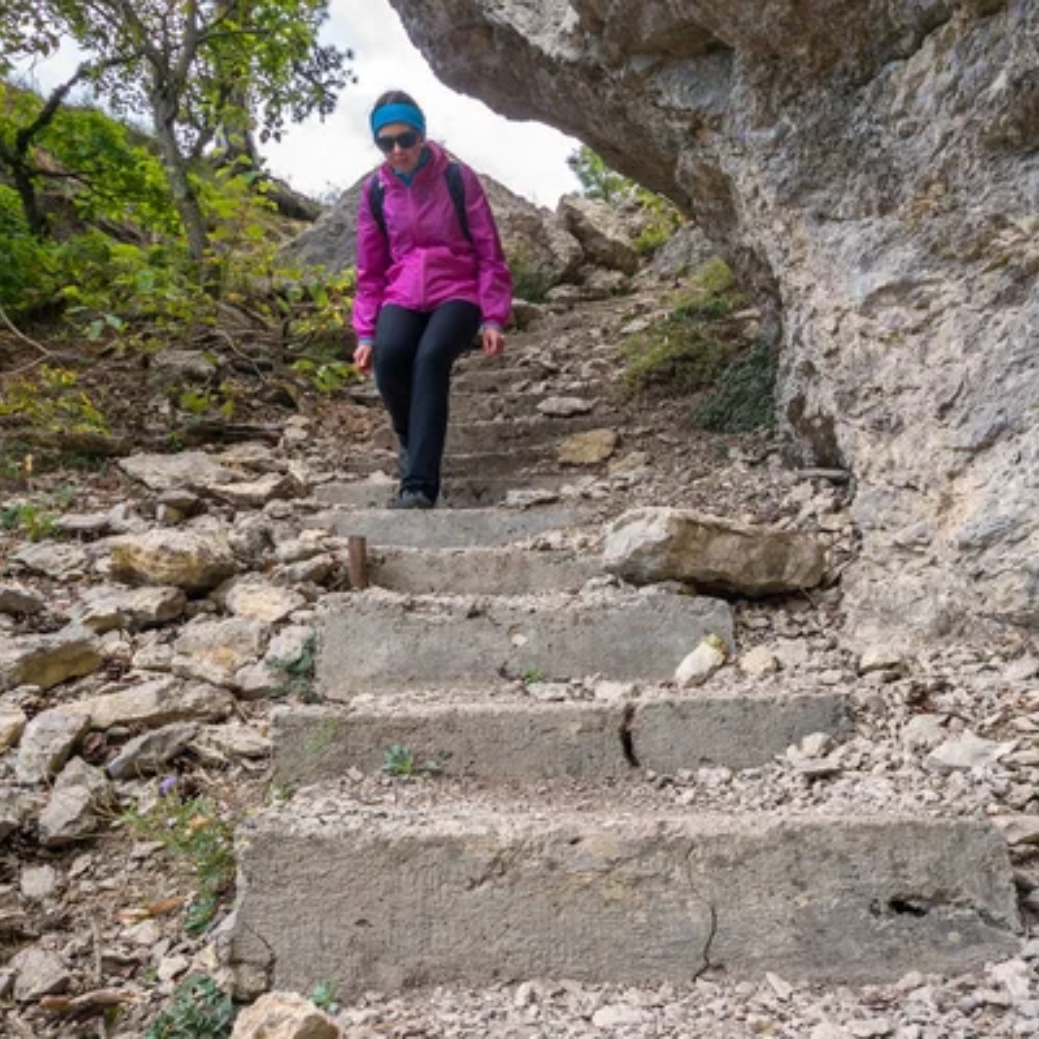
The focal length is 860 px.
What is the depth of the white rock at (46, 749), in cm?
227.2
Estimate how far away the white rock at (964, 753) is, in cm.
206.1
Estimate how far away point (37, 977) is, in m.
1.756
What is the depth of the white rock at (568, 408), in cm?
514.5
